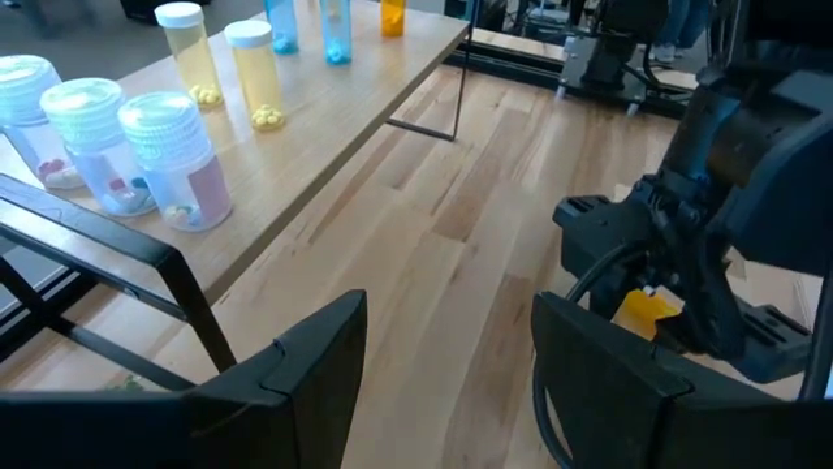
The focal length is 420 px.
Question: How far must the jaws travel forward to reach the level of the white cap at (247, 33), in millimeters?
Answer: Looks like 172 mm.

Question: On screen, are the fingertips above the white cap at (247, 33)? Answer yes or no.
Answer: No.

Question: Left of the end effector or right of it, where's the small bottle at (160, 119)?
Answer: Left, no doubt.

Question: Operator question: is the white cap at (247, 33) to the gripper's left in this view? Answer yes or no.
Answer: yes

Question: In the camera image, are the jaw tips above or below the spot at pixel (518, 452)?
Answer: The jaw tips appear above the spot at pixel (518, 452) in the camera image.

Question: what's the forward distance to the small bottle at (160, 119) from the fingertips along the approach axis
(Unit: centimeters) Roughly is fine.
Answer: Something like 8 cm.

